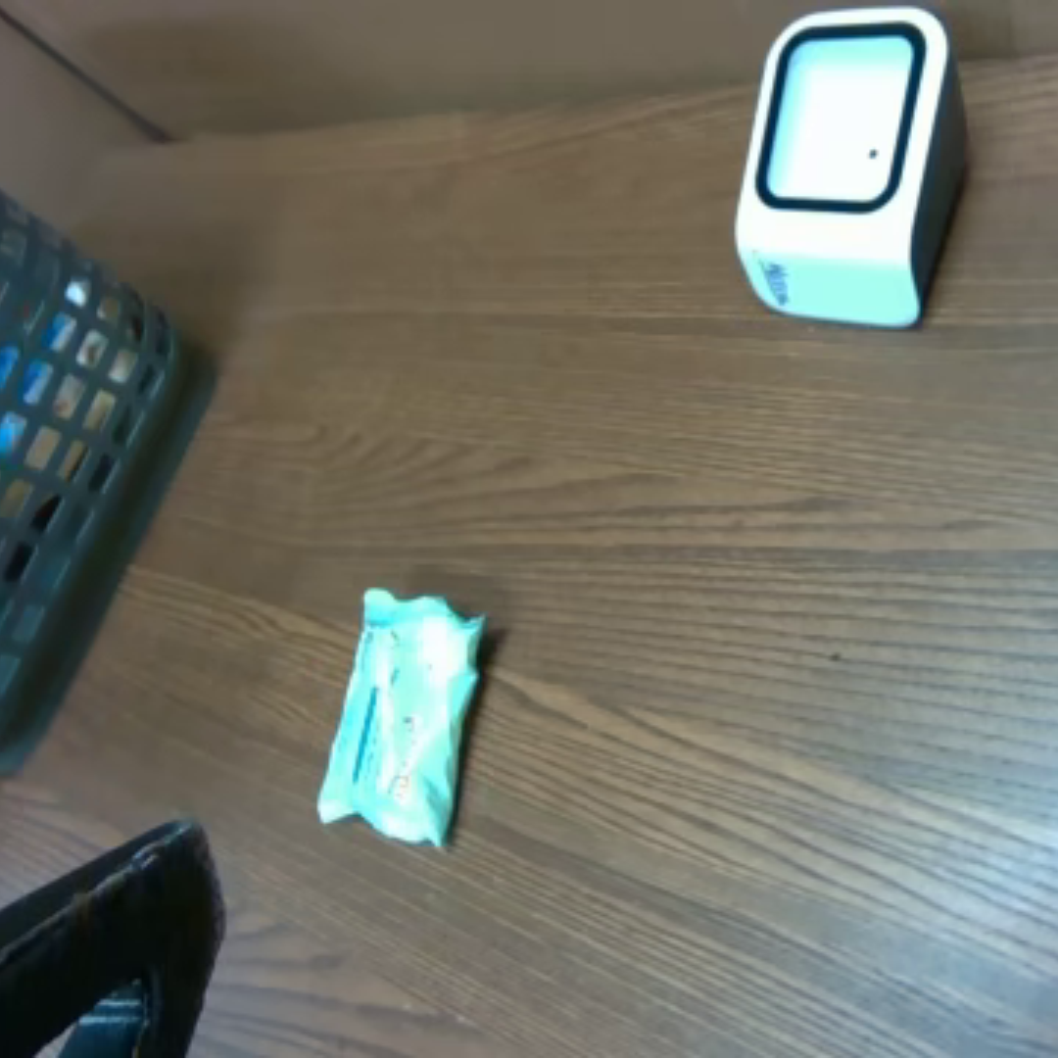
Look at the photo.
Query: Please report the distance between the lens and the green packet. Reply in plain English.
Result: The green packet sits about 486 mm away.
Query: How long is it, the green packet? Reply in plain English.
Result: About 122 mm, I think.
